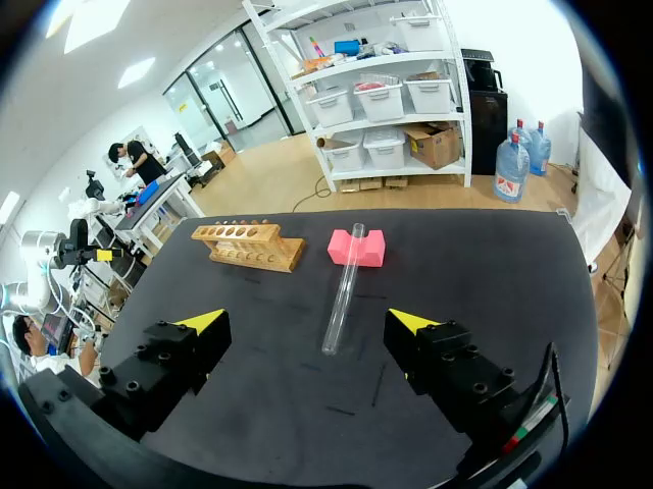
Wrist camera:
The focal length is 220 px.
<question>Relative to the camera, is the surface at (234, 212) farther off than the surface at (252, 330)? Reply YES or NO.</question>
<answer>YES</answer>
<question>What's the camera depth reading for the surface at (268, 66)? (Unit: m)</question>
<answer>The surface at (268, 66) appears at a camera distance of 2.58 m.</answer>
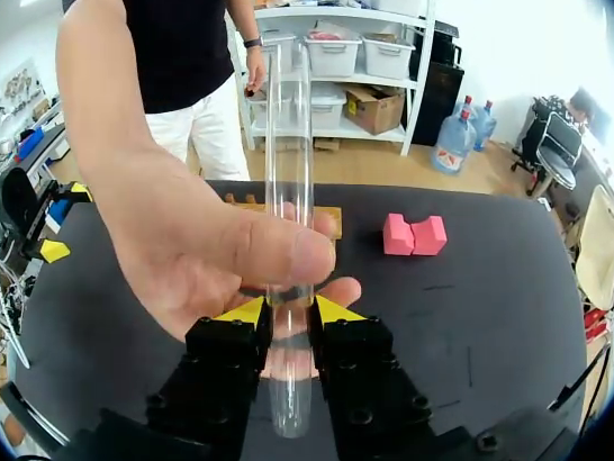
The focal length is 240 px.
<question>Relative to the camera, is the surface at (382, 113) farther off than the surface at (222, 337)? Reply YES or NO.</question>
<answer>YES</answer>
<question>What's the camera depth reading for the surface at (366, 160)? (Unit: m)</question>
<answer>The surface at (366, 160) appears at a camera distance of 1.57 m.</answer>
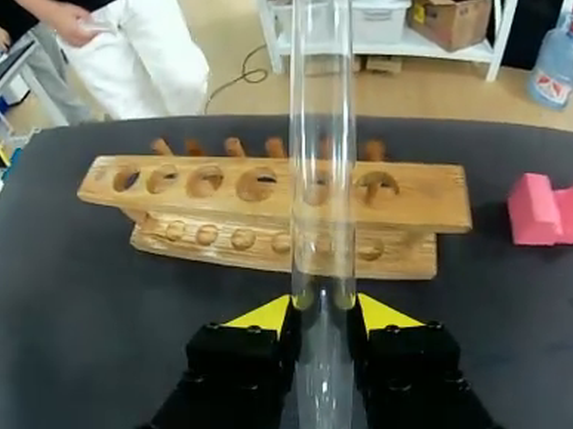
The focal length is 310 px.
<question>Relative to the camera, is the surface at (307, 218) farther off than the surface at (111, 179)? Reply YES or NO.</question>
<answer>NO</answer>
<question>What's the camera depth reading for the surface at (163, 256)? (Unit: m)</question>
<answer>The surface at (163, 256) appears at a camera distance of 0.25 m.</answer>
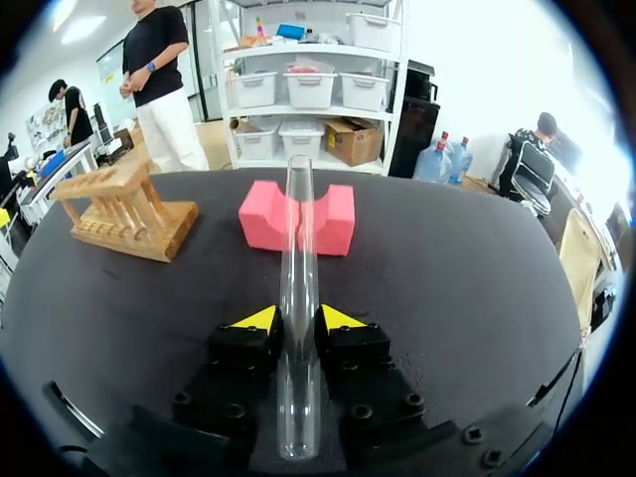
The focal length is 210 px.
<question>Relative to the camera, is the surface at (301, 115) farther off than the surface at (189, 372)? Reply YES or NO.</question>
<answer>YES</answer>
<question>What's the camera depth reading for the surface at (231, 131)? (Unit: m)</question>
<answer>The surface at (231, 131) appears at a camera distance of 1.29 m.</answer>
